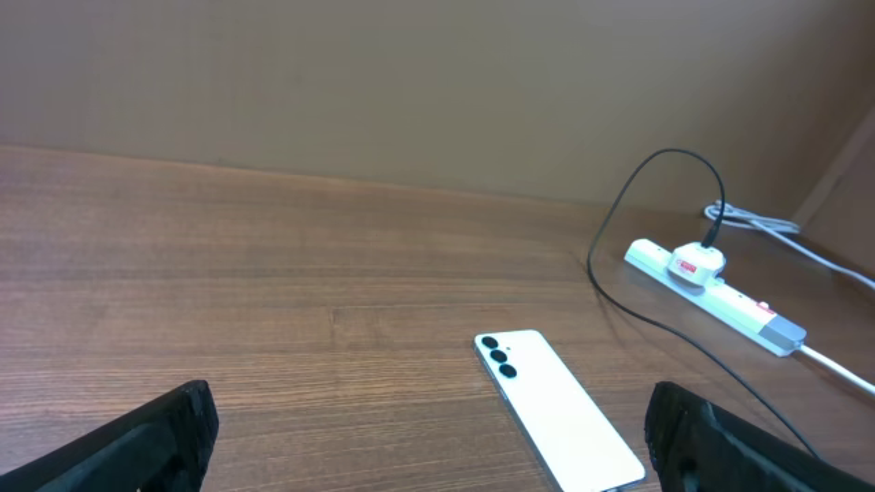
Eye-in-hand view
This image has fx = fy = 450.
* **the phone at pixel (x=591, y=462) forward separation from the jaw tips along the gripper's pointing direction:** 5.1 inches
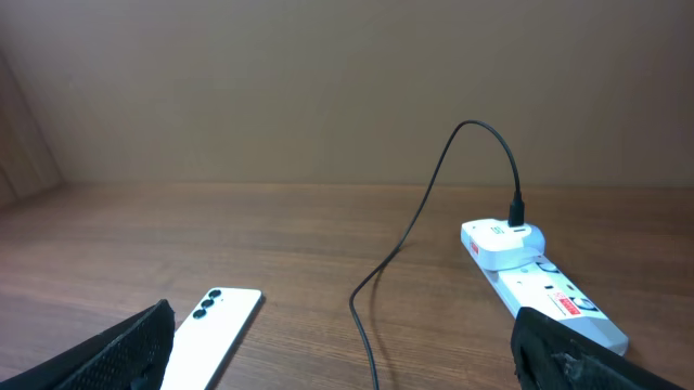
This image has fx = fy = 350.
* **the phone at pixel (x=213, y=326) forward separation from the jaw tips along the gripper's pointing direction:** 7.8 inches
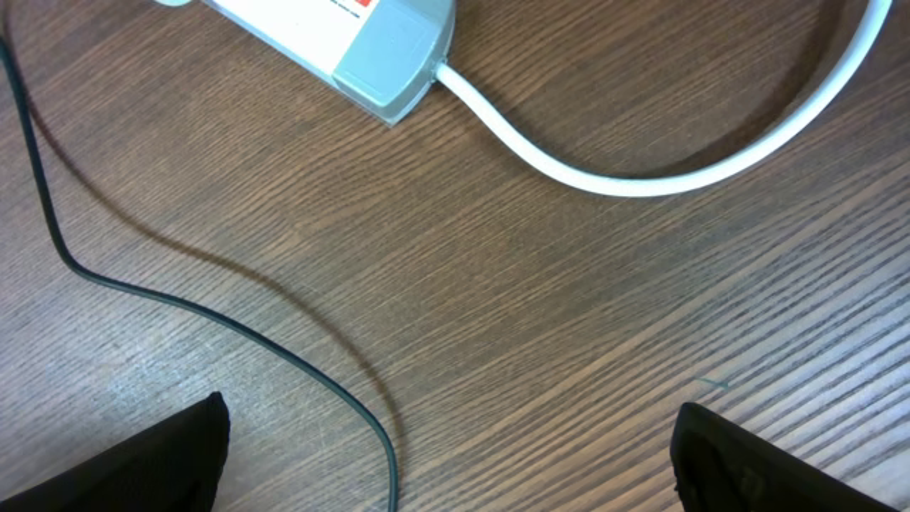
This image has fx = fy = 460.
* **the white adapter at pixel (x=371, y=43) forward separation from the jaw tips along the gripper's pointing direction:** 5.7 inches
